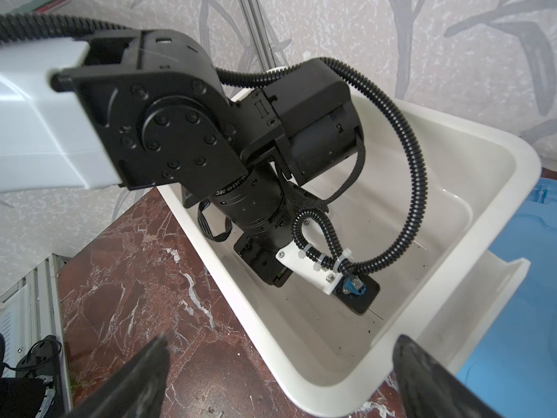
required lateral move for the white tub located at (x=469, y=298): Right.
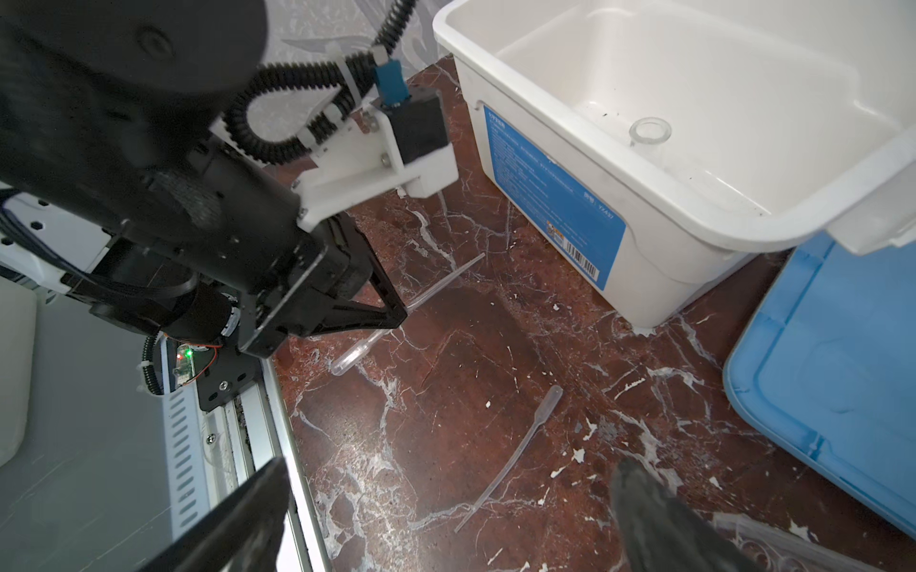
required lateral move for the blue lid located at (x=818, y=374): Right.
